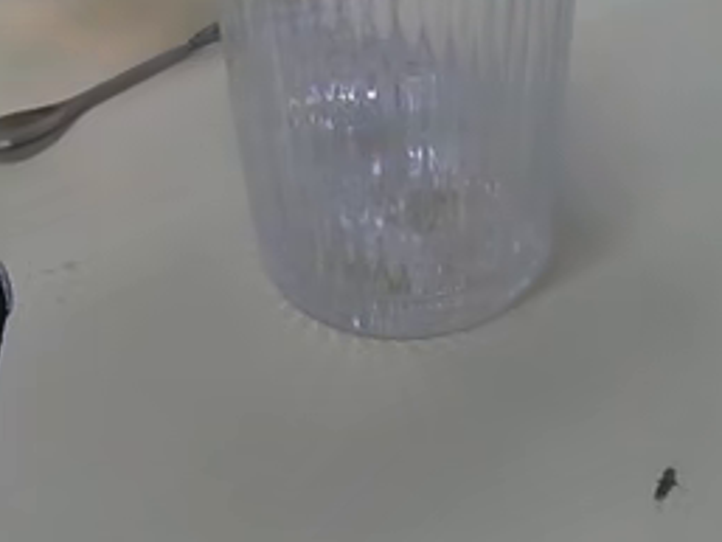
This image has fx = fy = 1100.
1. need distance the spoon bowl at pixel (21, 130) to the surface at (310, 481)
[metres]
0.131 m
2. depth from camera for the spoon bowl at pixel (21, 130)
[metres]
0.287 m
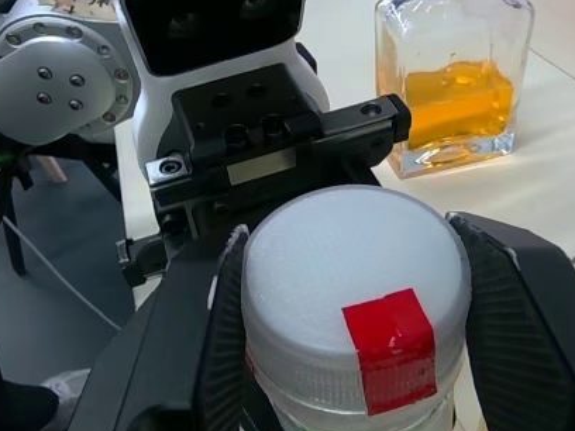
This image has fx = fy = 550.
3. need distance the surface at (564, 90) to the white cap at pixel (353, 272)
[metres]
0.459 m
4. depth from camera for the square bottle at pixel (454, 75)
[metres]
0.364 m
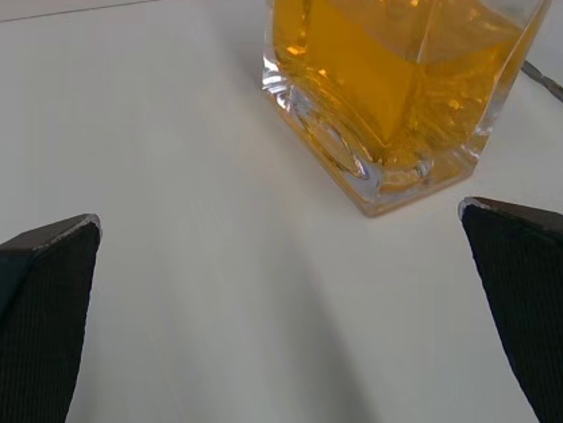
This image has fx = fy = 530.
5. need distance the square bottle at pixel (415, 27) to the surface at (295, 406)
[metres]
0.116 m
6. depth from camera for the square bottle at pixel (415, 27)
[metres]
0.159 m
